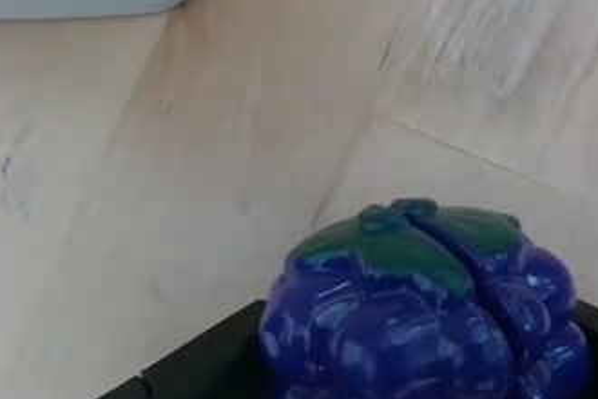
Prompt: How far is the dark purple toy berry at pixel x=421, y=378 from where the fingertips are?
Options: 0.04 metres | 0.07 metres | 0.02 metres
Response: 0.04 metres

